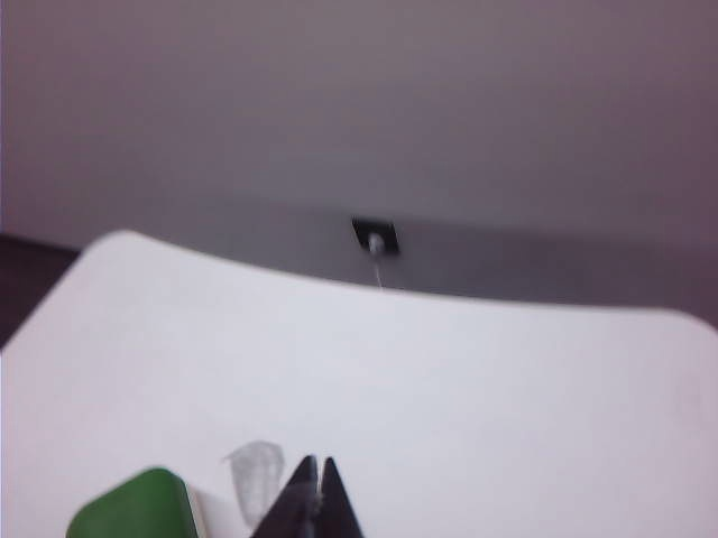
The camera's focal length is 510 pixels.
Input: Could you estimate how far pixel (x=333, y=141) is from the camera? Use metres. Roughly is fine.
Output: 0.84
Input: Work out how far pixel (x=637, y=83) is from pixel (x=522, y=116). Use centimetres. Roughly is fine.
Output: 14
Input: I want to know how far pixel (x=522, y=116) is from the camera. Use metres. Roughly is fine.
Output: 0.68
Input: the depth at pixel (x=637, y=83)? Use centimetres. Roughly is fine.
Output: 59
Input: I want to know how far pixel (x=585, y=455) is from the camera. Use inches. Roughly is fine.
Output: 15
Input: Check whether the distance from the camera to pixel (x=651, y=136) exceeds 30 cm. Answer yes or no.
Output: Yes.
